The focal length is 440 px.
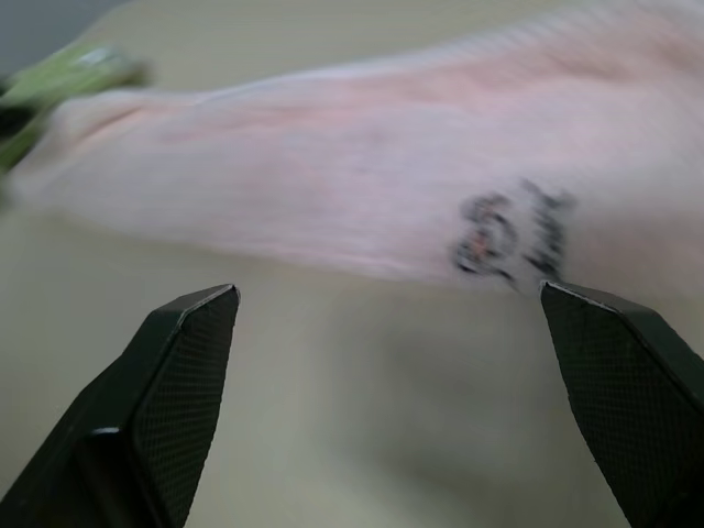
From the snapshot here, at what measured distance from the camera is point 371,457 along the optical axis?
0.12 metres

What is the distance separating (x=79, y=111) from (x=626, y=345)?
17.96 inches

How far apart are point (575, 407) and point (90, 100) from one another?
1.452 ft

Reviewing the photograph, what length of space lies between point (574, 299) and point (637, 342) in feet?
0.06

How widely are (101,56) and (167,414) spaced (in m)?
0.48

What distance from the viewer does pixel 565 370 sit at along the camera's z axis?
89mm

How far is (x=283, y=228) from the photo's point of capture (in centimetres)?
20.6

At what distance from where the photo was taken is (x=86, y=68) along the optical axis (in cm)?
40.1

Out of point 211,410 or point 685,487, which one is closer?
point 685,487

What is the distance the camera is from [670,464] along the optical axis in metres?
0.06

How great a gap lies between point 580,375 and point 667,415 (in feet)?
0.07

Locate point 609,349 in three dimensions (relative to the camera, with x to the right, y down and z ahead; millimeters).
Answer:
(45, 15, 74)

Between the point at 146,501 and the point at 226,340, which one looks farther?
the point at 226,340

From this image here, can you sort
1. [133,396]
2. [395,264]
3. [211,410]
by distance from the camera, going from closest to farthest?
[133,396] → [211,410] → [395,264]

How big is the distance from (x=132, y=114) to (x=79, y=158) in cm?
5.6

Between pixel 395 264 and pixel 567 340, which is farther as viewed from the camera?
pixel 395 264

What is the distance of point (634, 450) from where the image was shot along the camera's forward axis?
0.07 metres

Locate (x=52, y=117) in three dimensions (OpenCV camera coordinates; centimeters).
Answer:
(-27.2, -13.6, 39.8)

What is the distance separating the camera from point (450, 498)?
0.11m

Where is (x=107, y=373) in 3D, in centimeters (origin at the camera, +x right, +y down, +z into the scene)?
(-3.4, 1.6, 6.2)

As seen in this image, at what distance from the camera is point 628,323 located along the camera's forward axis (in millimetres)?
70

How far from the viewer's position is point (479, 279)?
0.14 meters

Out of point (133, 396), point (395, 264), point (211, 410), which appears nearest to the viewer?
point (133, 396)
